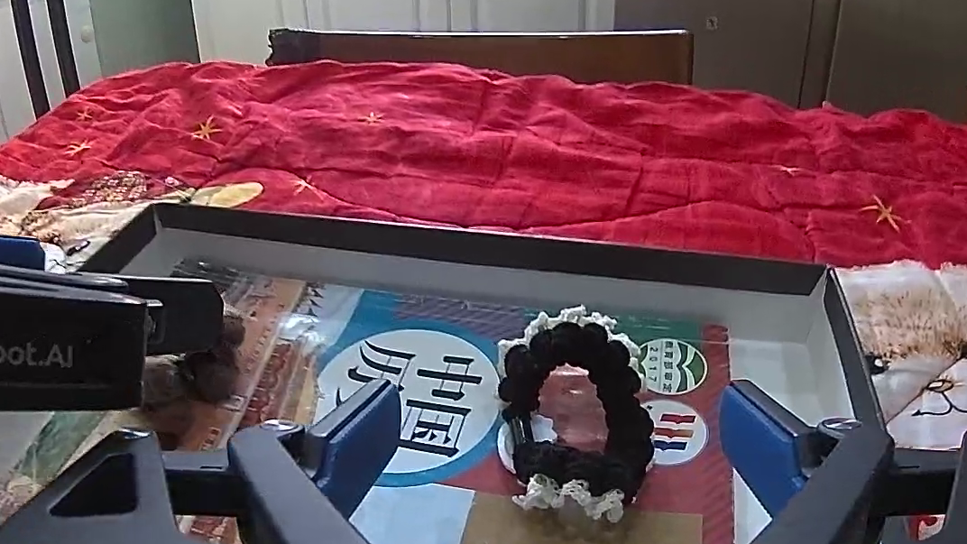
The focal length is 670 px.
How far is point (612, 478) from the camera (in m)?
0.183
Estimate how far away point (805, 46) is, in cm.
124.0
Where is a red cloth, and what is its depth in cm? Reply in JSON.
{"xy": [658, 165], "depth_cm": 41.4}
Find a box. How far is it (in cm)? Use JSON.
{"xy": [409, 304], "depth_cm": 28.1}
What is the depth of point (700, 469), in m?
0.213
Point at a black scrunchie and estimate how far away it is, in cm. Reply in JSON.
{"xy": [619, 467], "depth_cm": 18.5}
